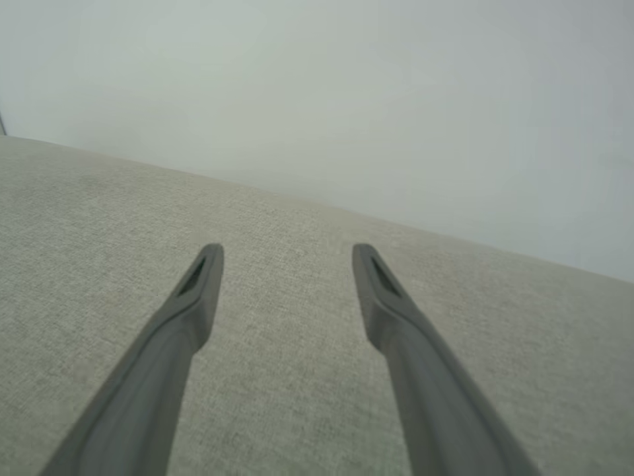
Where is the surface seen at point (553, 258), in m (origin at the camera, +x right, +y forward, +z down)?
(0.331, 0.480, 0.028)

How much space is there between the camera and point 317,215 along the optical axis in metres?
0.30

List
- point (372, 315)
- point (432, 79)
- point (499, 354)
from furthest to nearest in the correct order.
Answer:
point (432, 79)
point (499, 354)
point (372, 315)

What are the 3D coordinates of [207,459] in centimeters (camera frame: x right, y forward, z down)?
(-4.0, 11.3, 8.1)

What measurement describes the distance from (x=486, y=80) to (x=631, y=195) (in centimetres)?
23.0

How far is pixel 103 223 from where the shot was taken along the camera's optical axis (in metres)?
0.23

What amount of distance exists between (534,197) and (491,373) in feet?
1.21

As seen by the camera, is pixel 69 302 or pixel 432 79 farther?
pixel 432 79

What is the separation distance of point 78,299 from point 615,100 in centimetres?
55.2

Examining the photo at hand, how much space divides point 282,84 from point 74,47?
0.44m

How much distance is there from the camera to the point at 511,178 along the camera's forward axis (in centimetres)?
44.9

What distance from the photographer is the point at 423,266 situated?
0.816 ft

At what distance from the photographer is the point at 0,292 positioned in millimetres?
158

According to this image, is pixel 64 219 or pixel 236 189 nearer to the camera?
pixel 64 219

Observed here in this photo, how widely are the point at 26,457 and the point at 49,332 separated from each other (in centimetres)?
6.1

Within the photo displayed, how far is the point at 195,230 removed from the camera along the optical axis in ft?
0.79

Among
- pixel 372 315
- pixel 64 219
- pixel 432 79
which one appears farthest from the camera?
pixel 432 79

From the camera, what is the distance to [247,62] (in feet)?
1.56

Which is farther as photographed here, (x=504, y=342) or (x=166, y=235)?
(x=166, y=235)

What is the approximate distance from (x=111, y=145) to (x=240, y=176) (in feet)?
1.03

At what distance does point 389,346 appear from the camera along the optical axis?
0.08 meters

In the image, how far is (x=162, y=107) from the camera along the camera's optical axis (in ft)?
1.81

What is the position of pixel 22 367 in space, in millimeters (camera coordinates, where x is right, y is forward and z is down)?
(-132, 127, 58)
